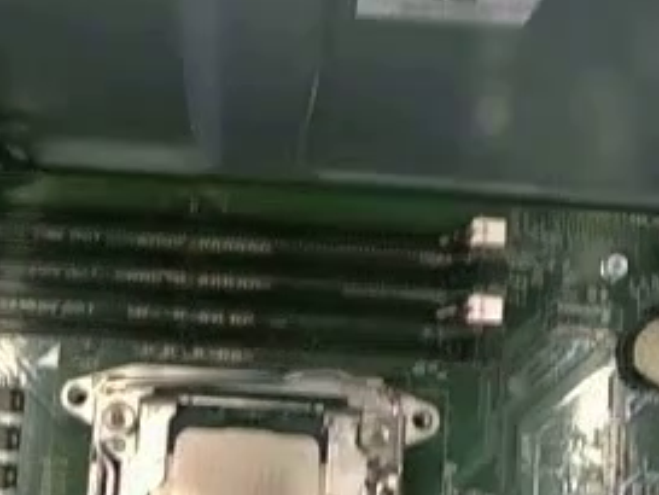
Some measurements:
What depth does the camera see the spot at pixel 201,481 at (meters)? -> It's 0.25 m away.
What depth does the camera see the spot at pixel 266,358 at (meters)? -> It's 0.26 m away.
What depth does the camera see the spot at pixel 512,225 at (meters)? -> It's 0.28 m away.
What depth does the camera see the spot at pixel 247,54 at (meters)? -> It's 0.20 m away.
